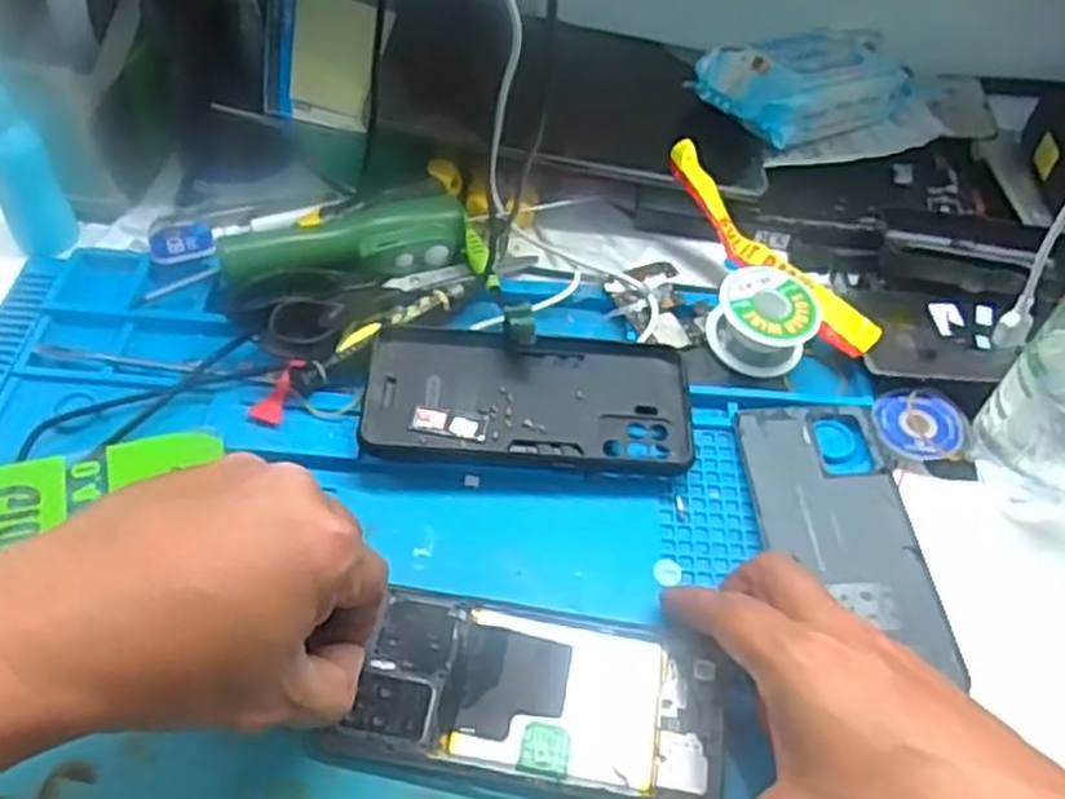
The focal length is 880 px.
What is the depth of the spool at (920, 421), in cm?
45.5
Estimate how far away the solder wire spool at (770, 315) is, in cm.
47.5
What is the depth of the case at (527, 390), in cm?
44.6
